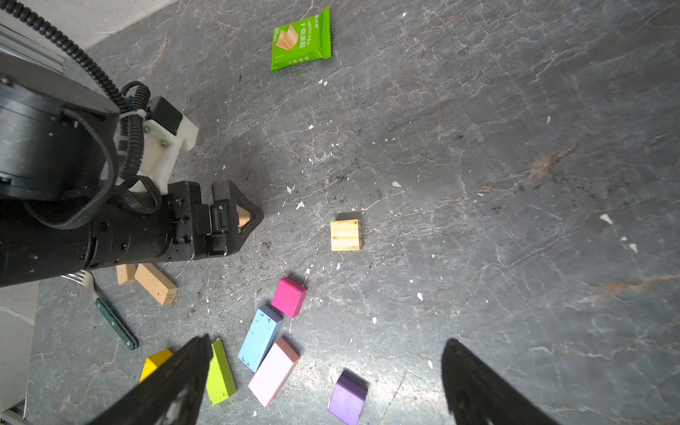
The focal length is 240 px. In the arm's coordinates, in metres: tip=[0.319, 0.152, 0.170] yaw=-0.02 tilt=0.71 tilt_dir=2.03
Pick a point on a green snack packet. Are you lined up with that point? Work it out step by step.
Green snack packet: pixel (301, 39)
Going straight down, the gripper lands at: (381, 289)
Error right in the image ~ -0.081 m
Error up in the image ~ 0.275 m
Image right, in the arm's axes = (cos(yaw), sin(yaw)) = (cos(-0.02), sin(-0.02)) = (1.000, -0.020)
Image up, in the arm's axes = (-sin(yaw), cos(yaw)) = (0.020, 1.000)
Move = error right * image right + error up * image up = -0.081 * (1.000, -0.020) + 0.275 * (0.020, 1.000) = (-0.075, 0.277) m
Target = tip + move = (0.319, 0.152) + (-0.075, 0.277) = (0.244, 0.429) m
Distance to move = sqrt((-0.075)**2 + 0.277**2) = 0.287 m
Lined up (within 0.02 m)? 0.287 >= 0.02, so no
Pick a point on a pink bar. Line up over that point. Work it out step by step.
Pink bar: pixel (282, 357)
Going straight down, the gripper lands at: (381, 289)
Error right in the image ~ -0.107 m
Error up in the image ~ -0.070 m
Image right, in the arm's axes = (cos(yaw), sin(yaw)) = (cos(-0.02), sin(-0.02)) = (1.000, -0.020)
Image up, in the arm's axes = (-sin(yaw), cos(yaw)) = (0.020, 1.000)
Move = error right * image right + error up * image up = -0.107 * (1.000, -0.020) + (-0.070) * (0.020, 1.000) = (-0.108, -0.068) m
Target = tip + move = (0.319, 0.152) + (-0.108, -0.068) = (0.211, 0.084) m
Distance to move = sqrt((-0.108)**2 + (-0.068)**2) = 0.128 m
Already lined up (within 0.02 m)? 0.128 >= 0.02, so no
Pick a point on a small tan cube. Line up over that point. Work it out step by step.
Small tan cube: pixel (345, 231)
Going straight down, the gripper lands at: (381, 289)
Error right in the image ~ -0.032 m
Error up in the image ~ 0.055 m
Image right, in the arm's axes = (cos(yaw), sin(yaw)) = (cos(-0.02), sin(-0.02)) = (1.000, -0.020)
Image up, in the arm's axes = (-sin(yaw), cos(yaw)) = (0.020, 1.000)
Move = error right * image right + error up * image up = -0.032 * (1.000, -0.020) + 0.055 * (0.020, 1.000) = (-0.031, 0.056) m
Target = tip + move = (0.319, 0.152) + (-0.031, 0.056) = (0.288, 0.208) m
Distance to move = sqrt((-0.031)**2 + 0.056**2) = 0.064 m
Already lined up (within 0.02 m)? 0.064 >= 0.02, so no
